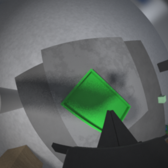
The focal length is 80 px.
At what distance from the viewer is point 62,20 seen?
104.5 cm

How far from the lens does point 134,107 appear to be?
0.248m

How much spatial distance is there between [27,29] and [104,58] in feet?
4.844

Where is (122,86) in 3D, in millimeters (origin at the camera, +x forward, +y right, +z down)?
(247, 130, 10)

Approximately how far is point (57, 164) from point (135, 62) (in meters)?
1.496

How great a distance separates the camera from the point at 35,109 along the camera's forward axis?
0.185 meters

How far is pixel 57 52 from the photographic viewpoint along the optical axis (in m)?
0.217

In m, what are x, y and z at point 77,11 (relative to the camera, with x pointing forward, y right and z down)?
(1.146, -0.188, -1.451)

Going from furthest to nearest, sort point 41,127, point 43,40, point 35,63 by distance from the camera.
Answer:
point 43,40 > point 35,63 > point 41,127

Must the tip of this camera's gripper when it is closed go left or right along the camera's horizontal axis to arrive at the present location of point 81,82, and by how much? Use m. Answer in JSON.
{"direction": "left", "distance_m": 0.047}

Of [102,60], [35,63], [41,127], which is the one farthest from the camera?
[35,63]

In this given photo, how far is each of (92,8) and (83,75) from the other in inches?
78.14

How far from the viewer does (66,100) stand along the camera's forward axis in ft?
0.664

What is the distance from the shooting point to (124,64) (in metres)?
0.263

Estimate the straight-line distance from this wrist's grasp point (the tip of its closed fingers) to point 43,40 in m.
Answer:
1.237

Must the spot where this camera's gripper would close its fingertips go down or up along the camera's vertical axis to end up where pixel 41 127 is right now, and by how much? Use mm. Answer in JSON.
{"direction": "down", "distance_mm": 70}

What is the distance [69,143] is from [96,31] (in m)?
1.455

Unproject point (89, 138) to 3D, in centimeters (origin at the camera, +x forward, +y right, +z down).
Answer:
(20.1, 1.2, 16.1)

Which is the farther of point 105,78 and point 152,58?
point 152,58

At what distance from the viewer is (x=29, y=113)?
17.9cm

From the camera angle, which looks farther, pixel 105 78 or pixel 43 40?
pixel 43 40

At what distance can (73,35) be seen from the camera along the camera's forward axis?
1046mm

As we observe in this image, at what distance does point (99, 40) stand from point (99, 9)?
6.318 ft

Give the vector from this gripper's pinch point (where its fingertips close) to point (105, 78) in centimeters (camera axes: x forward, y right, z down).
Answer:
(11.4, 2.3, -6.5)

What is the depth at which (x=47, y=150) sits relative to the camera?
74.7 centimetres

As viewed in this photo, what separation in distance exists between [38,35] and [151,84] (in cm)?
142.9
